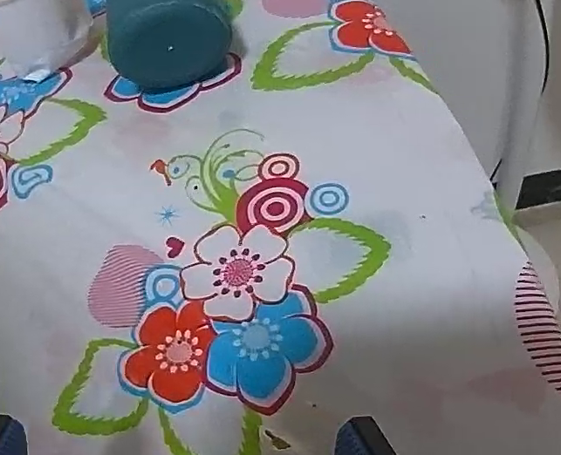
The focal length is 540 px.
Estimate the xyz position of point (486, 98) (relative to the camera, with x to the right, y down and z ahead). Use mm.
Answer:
(353, -221, 846)

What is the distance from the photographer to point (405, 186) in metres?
0.20

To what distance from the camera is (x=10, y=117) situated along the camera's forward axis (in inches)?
11.99

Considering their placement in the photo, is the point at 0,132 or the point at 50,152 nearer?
the point at 50,152

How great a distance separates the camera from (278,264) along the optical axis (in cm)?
18.9

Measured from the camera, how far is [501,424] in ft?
0.45

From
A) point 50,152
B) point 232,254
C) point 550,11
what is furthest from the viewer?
point 550,11

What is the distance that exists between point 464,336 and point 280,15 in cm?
23.2

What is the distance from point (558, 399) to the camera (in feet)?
0.46

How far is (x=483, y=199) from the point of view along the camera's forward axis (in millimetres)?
193

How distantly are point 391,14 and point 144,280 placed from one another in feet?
2.16

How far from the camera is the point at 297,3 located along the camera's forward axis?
0.32 meters

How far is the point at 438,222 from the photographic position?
18.9 centimetres

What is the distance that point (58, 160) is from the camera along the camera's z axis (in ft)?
0.85

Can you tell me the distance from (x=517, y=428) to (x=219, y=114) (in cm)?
19.0

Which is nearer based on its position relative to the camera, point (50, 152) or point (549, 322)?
point (549, 322)

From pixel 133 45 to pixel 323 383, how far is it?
189mm

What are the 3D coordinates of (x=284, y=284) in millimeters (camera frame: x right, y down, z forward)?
(2, 19, 183)

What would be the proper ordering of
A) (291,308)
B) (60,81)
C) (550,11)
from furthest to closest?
1. (550,11)
2. (60,81)
3. (291,308)

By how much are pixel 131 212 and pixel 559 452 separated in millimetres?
185

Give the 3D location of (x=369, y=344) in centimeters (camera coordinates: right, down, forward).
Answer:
(2.8, 3.6, 16.3)

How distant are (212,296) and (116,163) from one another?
0.323 ft
